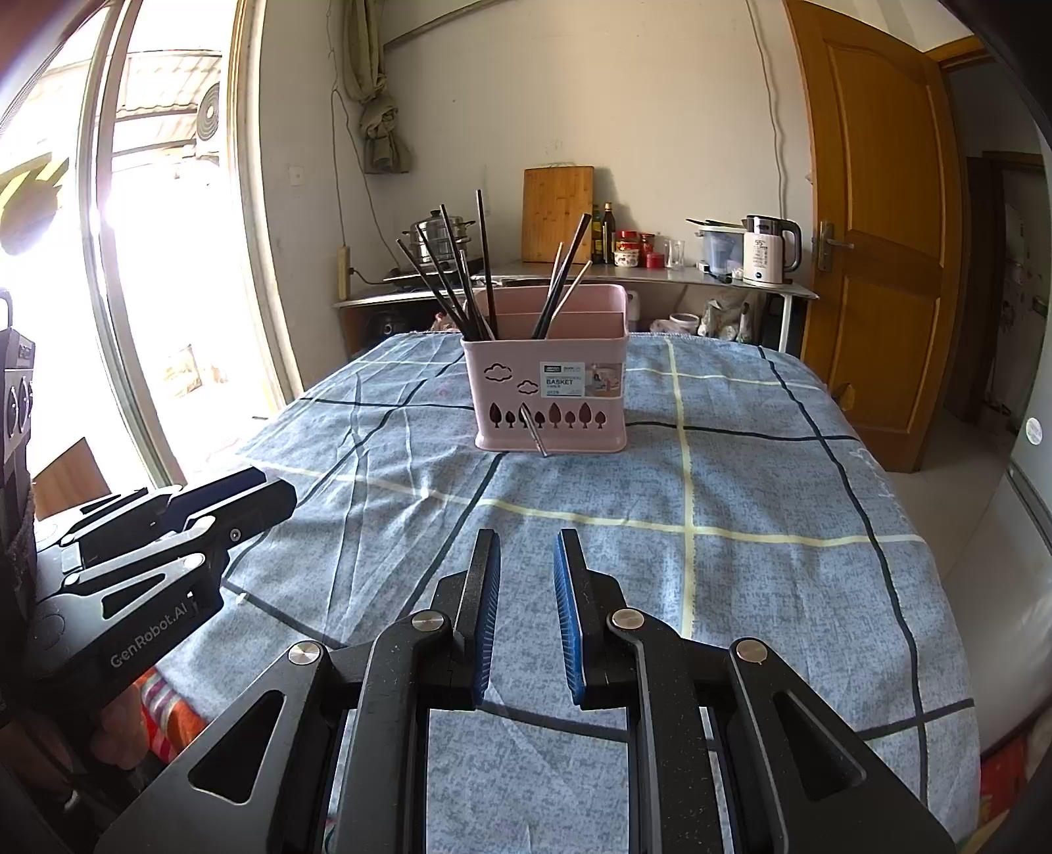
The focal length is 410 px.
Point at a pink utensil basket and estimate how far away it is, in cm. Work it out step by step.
Location: (567, 378)
Opposite edges: (467, 367), (623, 367)
Size in the image = 623 - 467 = 156 px
True size ≈ 13.7 cm
Distance from the camera = focal length · true size / size in the image = 410 · 13.7 / 156 = 36.0 cm
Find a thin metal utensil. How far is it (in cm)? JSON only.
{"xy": [491, 303], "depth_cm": 36.4}
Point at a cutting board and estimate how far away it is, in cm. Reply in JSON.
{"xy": [557, 194], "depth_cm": 146.9}
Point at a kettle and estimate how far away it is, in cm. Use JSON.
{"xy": [765, 265], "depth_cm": 103.2}
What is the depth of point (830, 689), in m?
0.141
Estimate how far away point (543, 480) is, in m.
0.342
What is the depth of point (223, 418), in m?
2.308
